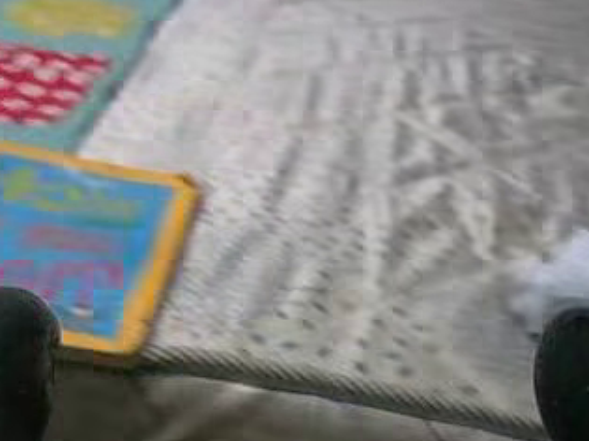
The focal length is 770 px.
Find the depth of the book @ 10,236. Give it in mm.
404 mm
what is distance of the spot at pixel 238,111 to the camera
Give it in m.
0.613 m
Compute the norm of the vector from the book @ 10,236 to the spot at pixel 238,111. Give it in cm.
25.4 cm
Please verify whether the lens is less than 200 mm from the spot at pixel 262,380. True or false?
False
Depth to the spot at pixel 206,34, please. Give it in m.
0.758 m
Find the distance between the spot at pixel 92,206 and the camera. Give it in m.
0.449 m
